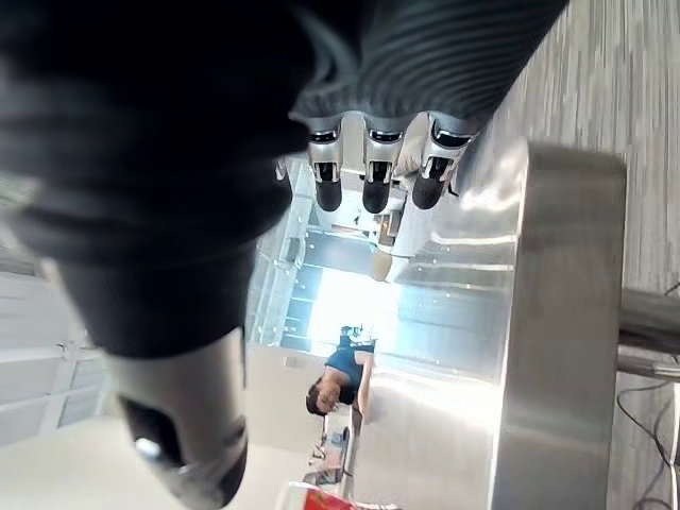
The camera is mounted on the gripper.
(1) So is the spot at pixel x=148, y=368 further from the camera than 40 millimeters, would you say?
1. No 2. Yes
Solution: 2
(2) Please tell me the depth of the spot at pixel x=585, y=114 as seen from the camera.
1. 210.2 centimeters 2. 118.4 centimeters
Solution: 2
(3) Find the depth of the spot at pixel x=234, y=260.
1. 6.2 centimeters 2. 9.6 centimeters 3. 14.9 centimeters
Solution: 1
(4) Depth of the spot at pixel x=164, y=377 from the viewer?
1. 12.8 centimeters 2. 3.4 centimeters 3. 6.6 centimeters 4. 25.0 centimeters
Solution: 3
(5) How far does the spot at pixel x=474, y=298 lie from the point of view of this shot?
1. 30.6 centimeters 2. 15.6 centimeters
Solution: 2
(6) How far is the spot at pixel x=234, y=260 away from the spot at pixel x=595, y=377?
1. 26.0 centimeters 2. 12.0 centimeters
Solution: 2
